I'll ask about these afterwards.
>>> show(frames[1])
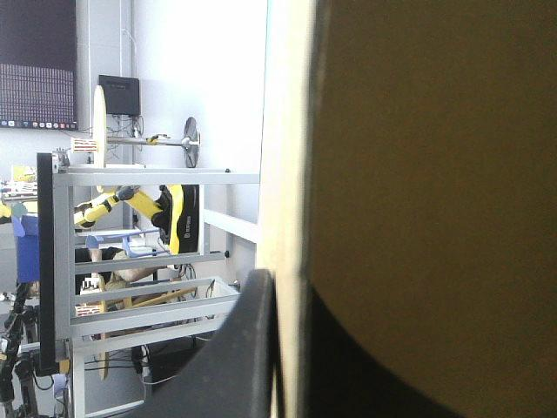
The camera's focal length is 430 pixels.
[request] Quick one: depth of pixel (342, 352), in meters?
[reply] 0.08 metres
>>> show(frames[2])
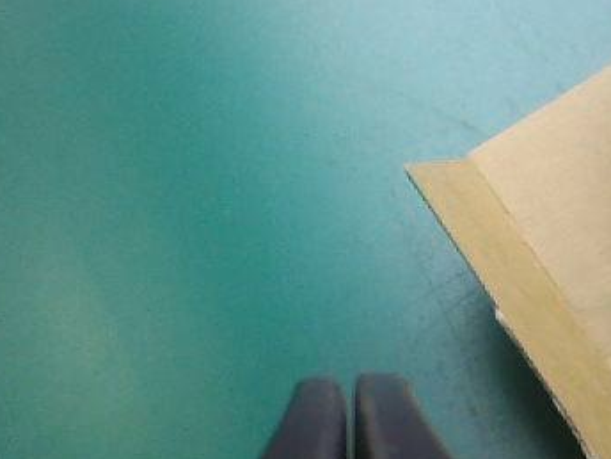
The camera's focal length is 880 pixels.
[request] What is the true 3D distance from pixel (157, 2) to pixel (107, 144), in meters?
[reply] 0.10 metres
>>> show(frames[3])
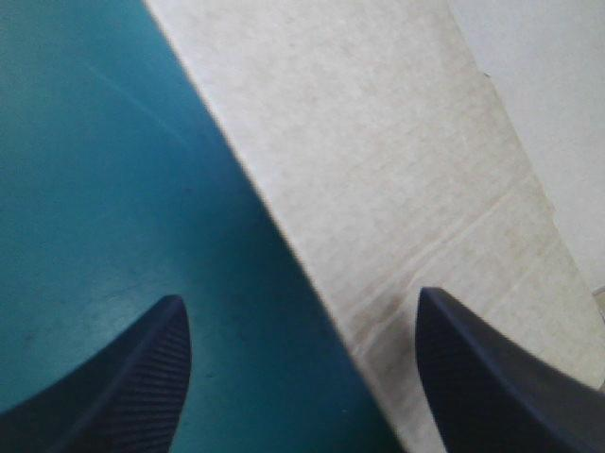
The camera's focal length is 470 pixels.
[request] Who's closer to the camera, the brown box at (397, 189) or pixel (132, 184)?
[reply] the brown box at (397, 189)
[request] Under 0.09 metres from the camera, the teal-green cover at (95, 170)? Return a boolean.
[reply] false
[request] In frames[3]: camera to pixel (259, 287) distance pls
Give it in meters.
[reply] 0.22 metres
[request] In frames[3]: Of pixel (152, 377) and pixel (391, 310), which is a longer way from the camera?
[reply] pixel (391, 310)
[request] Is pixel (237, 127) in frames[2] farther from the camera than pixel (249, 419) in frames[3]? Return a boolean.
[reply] true
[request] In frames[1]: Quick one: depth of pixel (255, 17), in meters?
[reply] 1.97 metres
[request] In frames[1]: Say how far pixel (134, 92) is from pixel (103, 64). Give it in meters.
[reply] 0.52 metres
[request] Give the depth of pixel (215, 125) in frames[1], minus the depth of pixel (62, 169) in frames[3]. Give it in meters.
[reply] 2.15 metres
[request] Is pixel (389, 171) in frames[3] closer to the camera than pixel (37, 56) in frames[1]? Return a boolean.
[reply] true
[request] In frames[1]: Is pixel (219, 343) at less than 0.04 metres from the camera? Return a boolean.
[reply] false
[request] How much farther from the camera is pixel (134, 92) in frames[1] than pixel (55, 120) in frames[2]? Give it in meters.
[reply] 3.68 metres
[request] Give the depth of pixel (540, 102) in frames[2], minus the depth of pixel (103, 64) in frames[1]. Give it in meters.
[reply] -3.92 metres
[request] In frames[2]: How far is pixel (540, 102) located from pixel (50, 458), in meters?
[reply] 0.30 metres
